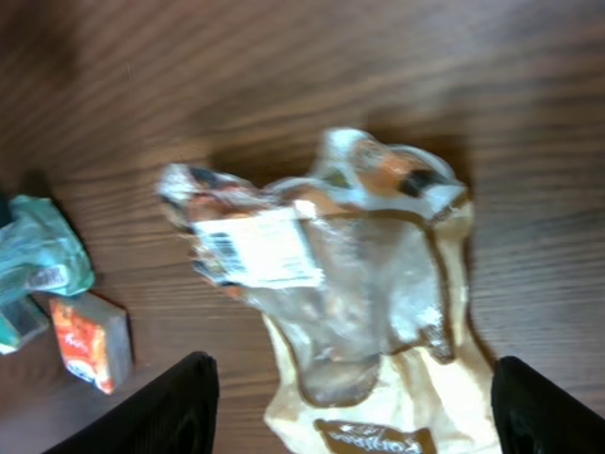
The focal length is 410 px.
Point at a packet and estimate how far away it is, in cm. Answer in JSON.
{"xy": [88, 320], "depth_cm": 29.3}
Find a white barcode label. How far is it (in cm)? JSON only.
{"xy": [257, 244], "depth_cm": 17.8}
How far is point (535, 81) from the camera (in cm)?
14.8
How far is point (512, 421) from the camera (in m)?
0.084
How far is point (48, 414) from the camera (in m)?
0.464
